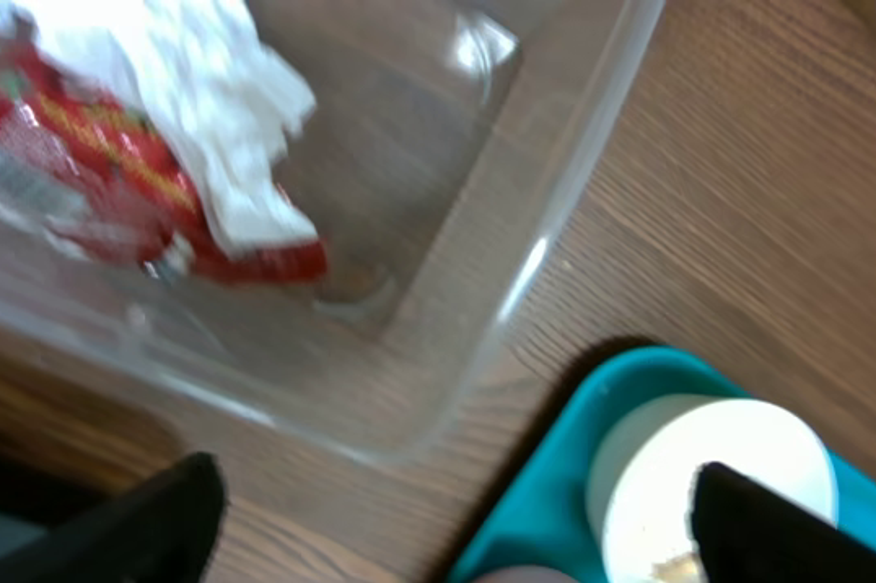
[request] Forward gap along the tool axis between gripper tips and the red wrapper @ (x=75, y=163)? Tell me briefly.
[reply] About 0.119 metres.
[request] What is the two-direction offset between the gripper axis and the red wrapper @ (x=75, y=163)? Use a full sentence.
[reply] It's 0.138 metres to the left and 0.032 metres up in the gripper's frame.
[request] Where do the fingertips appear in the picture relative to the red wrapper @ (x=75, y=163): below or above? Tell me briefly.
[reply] The fingertips appear below the red wrapper @ (x=75, y=163) in the picture.
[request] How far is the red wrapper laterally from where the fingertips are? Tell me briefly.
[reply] Roughly 0.138 metres to the left.
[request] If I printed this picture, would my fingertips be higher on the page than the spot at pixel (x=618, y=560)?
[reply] Yes.
